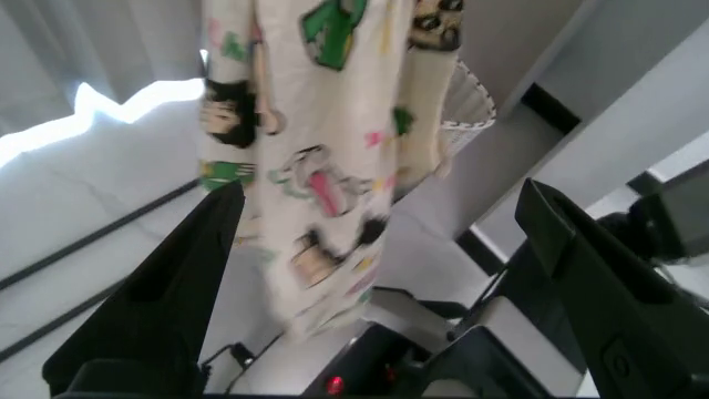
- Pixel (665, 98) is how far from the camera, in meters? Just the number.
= 0.537
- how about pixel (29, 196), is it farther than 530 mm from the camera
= Yes
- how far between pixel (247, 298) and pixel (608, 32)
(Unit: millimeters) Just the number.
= 1375
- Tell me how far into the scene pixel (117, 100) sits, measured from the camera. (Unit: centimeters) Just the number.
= 97.7
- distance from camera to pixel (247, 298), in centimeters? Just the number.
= 87.4
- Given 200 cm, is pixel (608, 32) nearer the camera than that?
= Yes
